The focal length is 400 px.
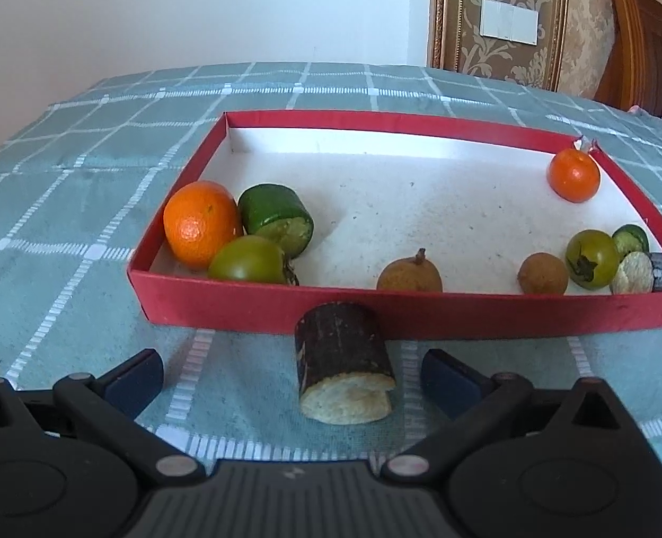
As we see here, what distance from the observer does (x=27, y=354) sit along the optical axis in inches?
5.82

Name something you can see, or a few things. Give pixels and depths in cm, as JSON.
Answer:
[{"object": "green tomato", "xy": [248, 259], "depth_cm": 15.8}, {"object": "red tray", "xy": [415, 316], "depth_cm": 15.4}]

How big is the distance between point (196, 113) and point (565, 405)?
419 millimetres

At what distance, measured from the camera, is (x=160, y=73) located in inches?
21.92

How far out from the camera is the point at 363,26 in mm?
751

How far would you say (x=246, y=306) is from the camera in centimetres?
15.3

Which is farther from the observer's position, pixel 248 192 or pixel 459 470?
pixel 248 192

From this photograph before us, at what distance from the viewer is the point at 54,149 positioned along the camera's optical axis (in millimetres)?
328

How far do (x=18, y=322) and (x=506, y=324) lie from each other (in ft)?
0.80

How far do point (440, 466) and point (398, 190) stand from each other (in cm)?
21.7

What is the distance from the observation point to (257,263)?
6.22 inches

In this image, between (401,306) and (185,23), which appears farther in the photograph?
(185,23)

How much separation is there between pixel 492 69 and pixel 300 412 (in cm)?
91.6

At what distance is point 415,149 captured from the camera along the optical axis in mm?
298

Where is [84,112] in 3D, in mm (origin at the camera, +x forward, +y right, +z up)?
(415, -320, 206)

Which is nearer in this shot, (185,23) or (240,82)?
(240,82)

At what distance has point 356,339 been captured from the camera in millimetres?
132

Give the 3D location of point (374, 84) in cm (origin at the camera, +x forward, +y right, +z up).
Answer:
(47.5, 6.1, 24.0)
